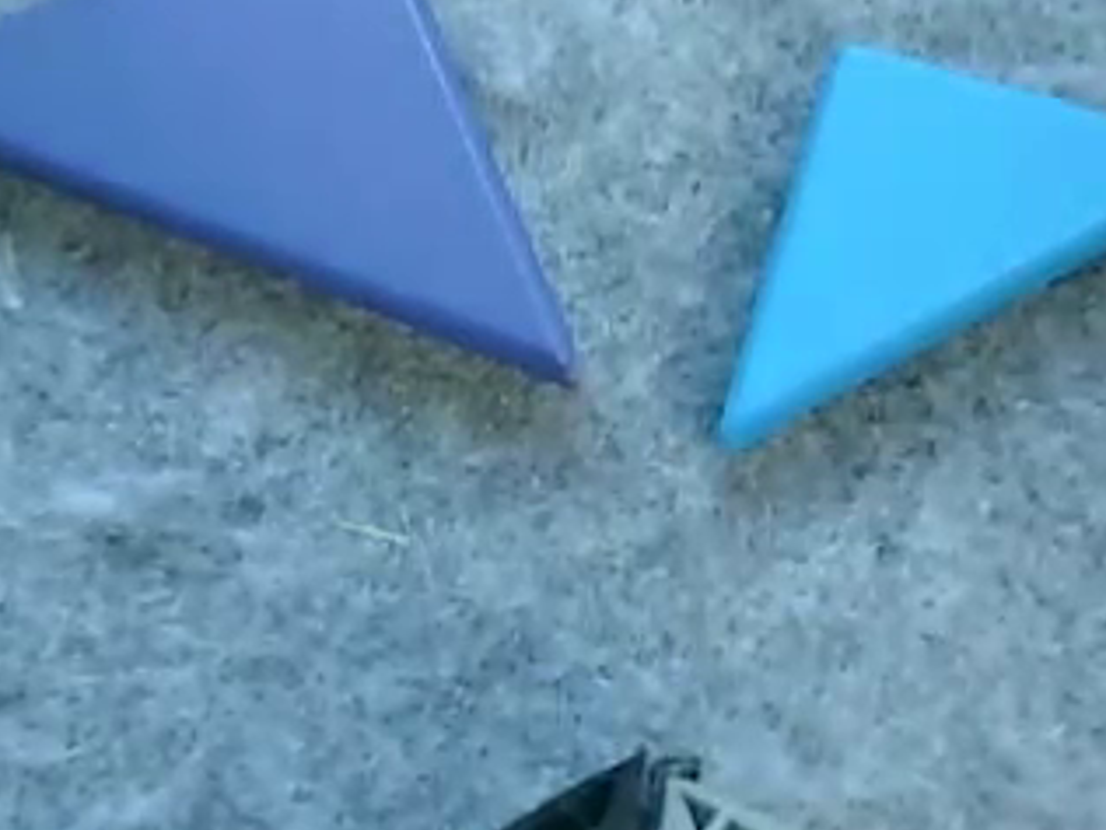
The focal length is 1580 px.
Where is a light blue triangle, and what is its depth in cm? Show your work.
Position in the image: (953, 225)
Opposite edges: (851, 48), (988, 312)
Apparent size = sqrt((988 - 851)^2 + (312 - 48)^2) = 297 px
True size ≈ 2.4 cm
Distance from the camera = focal length * true size / apparent size = 1580 * 2.4 / 297 = 12.8 cm
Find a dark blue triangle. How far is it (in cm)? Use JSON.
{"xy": [253, 103], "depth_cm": 13.0}
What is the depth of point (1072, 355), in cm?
13.3
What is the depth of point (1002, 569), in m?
0.132
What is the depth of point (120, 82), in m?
0.131
